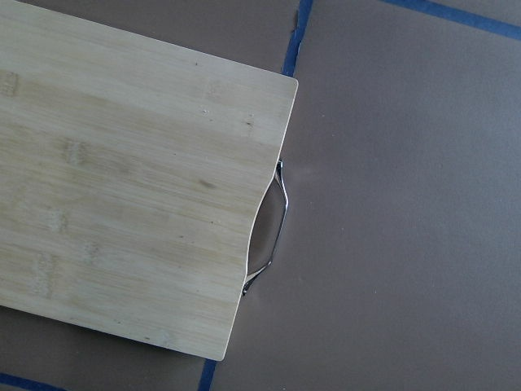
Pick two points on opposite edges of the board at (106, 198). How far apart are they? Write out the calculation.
Real span ~ 24.1 cm
Edges: (73, 322), (150, 38)
Span in the image = sqrt((150 - 73)**2 + (322 - 38)**2) = 294 px
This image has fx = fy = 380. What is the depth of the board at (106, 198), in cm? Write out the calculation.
Depth = focal length * real span / span in the image = 380 * 24.1 / 294 = 31.1 cm
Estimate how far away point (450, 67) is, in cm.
30.9
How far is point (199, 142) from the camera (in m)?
0.300
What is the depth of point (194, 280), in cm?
31.1
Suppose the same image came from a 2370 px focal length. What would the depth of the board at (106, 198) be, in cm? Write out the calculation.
Depth = focal length * real span / span in the image = 2370 * 24.1 / 294 = 194.3 cm
